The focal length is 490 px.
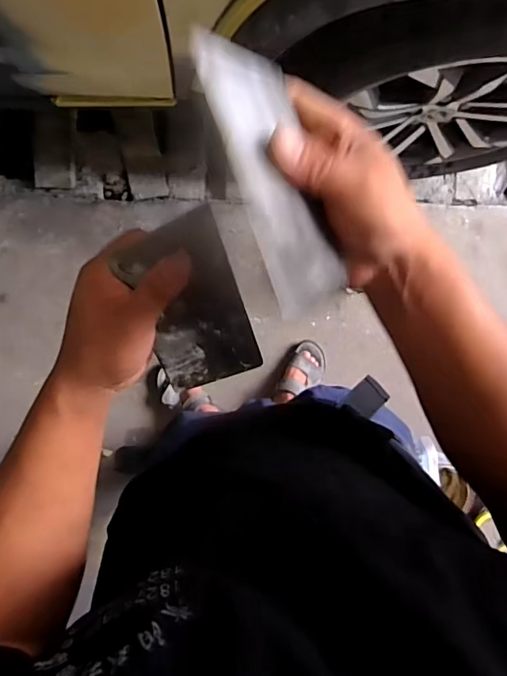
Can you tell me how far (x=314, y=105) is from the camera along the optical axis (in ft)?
0.93

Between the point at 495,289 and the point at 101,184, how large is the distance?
1.17 metres

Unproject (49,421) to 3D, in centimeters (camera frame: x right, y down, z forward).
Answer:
(-13.6, 5.6, 32.8)

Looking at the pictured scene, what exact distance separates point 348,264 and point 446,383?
11.4 cm

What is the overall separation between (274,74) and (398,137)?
928 mm

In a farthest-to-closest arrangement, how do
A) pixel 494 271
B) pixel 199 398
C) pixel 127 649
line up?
pixel 494 271 > pixel 199 398 > pixel 127 649

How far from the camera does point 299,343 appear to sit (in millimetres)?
1348

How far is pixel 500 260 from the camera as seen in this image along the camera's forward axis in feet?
4.62

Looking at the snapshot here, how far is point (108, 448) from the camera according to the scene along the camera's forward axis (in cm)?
134.6

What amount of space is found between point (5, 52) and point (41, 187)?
0.66m

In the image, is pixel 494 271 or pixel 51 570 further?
pixel 494 271

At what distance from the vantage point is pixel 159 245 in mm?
318

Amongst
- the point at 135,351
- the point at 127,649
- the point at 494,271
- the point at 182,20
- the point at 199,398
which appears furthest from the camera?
the point at 494,271

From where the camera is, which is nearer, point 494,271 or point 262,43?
point 262,43

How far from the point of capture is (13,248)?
1277 mm

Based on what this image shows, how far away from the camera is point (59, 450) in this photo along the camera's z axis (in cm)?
33.0

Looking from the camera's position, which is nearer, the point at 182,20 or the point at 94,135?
the point at 182,20

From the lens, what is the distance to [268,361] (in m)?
1.34

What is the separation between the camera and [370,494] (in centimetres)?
33.4

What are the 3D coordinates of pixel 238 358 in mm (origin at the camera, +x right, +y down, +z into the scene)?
(-11, 16, 375)

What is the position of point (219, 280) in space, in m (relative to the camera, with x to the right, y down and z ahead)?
(-0.023, -0.039, 0.332)

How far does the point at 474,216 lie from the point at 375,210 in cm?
128.3

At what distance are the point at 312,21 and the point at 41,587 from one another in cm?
67.7
